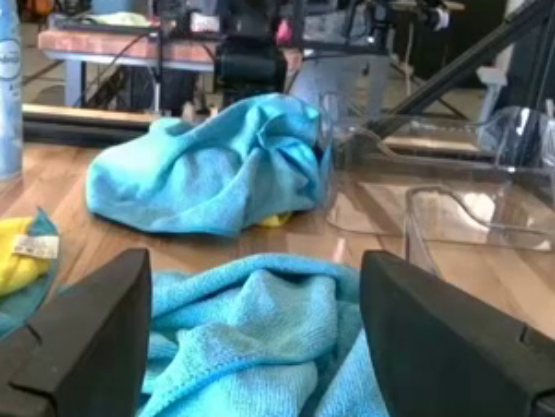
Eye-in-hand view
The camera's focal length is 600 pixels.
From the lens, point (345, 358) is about 0.33 m away.
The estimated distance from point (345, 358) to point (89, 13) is 1.96 m.
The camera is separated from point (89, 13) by 2.00 m.
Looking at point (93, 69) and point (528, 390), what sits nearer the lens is point (528, 390).
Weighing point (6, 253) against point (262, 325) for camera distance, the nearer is point (262, 325).
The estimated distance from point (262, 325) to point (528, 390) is 0.28 m.
